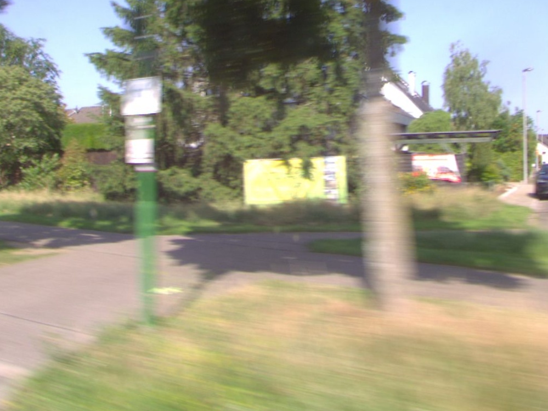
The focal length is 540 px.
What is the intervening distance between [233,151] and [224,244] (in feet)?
31.7

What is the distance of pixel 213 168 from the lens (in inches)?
794

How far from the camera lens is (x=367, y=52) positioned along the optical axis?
180 inches

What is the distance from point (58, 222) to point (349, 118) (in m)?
10.9

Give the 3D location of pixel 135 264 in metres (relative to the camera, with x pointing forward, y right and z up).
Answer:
(7.76, -2.00, -0.81)

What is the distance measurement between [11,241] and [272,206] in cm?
797

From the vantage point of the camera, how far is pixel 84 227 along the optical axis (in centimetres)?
1271

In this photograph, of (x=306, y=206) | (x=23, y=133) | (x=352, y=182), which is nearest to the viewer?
(x=306, y=206)

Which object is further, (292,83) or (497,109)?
(497,109)

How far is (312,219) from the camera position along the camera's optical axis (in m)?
14.5

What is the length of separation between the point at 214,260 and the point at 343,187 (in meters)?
10.9

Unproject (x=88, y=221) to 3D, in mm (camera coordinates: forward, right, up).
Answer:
(13745, -4783, -388)

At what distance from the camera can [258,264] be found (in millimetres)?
7712

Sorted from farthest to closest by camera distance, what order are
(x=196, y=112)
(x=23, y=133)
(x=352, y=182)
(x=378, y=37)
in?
1. (x=23, y=133)
2. (x=196, y=112)
3. (x=352, y=182)
4. (x=378, y=37)

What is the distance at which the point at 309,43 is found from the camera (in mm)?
5648

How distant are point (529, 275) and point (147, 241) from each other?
5.19 metres

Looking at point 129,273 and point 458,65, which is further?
point 458,65

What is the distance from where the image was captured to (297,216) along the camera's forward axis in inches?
577

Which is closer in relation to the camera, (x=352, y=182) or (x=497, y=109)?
(x=352, y=182)

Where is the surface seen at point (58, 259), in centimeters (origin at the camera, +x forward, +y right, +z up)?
(821, -331, -80)

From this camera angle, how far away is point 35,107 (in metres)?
28.3

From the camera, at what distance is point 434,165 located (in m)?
21.6

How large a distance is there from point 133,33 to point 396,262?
115 inches
